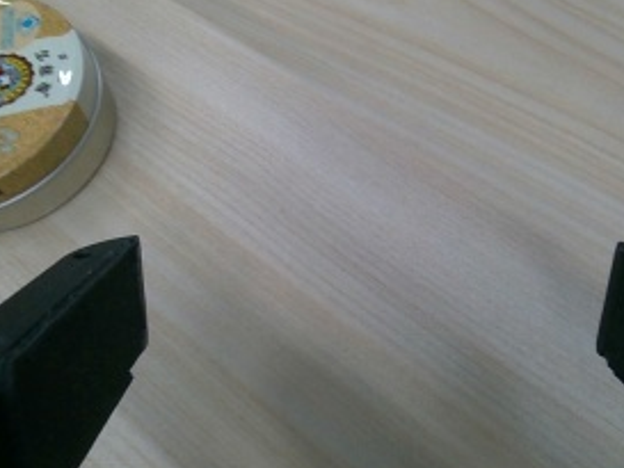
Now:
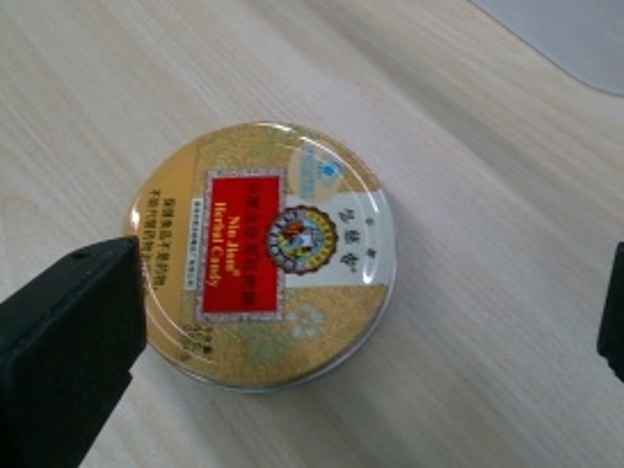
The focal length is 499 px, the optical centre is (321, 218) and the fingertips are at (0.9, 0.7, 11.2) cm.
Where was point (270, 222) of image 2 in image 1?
out of view
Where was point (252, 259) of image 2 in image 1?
out of view
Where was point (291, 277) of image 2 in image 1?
out of view
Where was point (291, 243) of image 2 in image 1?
out of view
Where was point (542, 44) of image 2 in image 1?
out of view
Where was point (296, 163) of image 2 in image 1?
out of view
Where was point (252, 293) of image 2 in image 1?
out of view
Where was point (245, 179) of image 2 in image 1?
out of view
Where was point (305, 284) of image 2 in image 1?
[2, 113]
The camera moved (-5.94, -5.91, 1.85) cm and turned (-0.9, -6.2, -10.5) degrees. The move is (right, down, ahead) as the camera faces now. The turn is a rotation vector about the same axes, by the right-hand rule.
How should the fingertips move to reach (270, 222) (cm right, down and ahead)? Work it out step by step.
Same point in image 1: out of view, so can't triangulate
Estimated depth ≈ 12.6 cm
Right of the camera = (x - centre x) * depth / focal length = (270 - 321) * 12.6 / 499 = -1.3 cm
Down from the camera = (y - centre y) * depth / focal length = (222 - 218) * 12.6 / 499 = 0.1 cm
Offset = (right, down, depth) - fingertips = (-1.3, 0.1, 12.6) - (0.9, 0.7, 11.2) = (-2.2, -0.6, 1.4) cm
Between the fingers? maybe
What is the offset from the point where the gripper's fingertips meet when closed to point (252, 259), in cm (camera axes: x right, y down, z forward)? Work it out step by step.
Same point in image 1: out of view, so can't triangulate
Estimated depth ≈ 12.2 cm
Right of the camera = (x - centre x) * depth / focal length = (252 - 321) * 12.2 / 499 = -1.7 cm
Down from the camera = (y - centre y) * depth / focal length = (259 - 218) * 12.2 / 499 = 1.0 cm
Offset = (right, down, depth) - fingertips = (-1.7, 1.0, 12.2) - (0.9, 0.7, 11.2) = (-2.6, 0.3, 1.0) cm
Between the fingers? maybe
